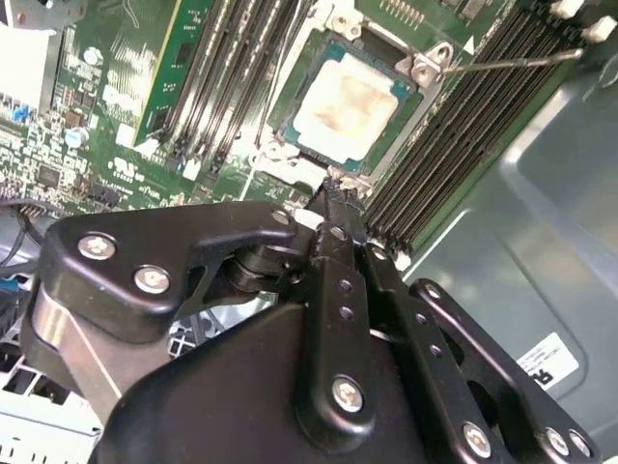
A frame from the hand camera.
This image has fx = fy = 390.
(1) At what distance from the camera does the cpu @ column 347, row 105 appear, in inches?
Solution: That's 7.5 in.
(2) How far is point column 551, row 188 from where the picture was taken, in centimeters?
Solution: Depth: 17.8 cm.
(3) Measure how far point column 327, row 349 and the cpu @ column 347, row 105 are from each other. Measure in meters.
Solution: 0.148 m
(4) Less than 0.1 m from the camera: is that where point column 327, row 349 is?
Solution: yes
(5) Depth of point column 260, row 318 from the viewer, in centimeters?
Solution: 7.9 cm, roughly.
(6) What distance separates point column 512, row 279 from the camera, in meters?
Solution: Roughly 0.175 m.
